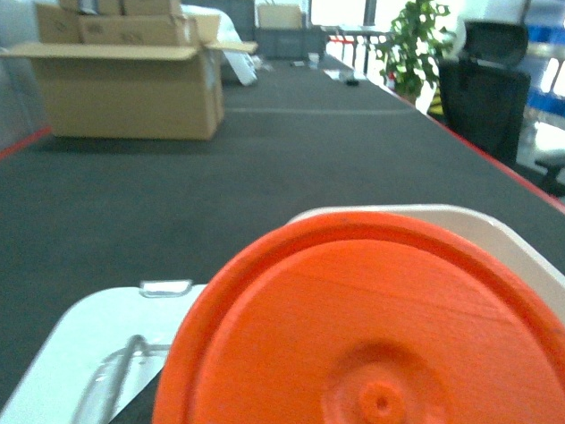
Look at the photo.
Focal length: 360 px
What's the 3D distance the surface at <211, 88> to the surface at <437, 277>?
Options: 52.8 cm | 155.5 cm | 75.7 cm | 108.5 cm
108.5 cm
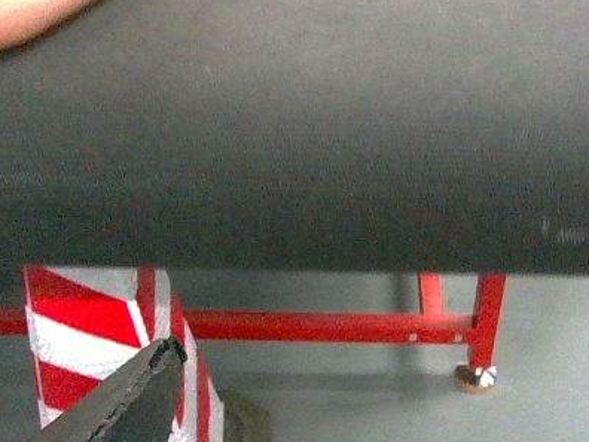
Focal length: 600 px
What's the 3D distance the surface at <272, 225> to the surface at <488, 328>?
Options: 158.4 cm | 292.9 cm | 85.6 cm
85.6 cm
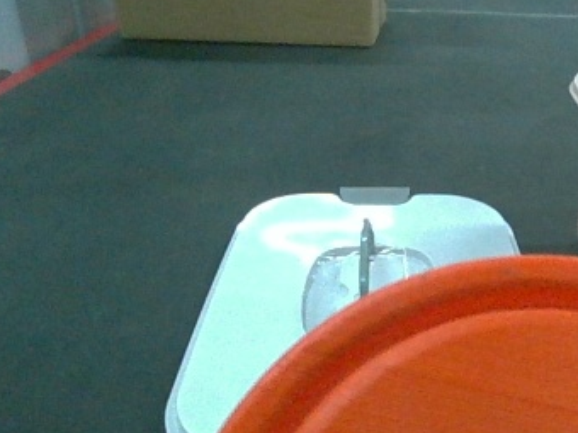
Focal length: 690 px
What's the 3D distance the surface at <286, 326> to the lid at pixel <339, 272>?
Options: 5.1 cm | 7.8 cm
7.8 cm
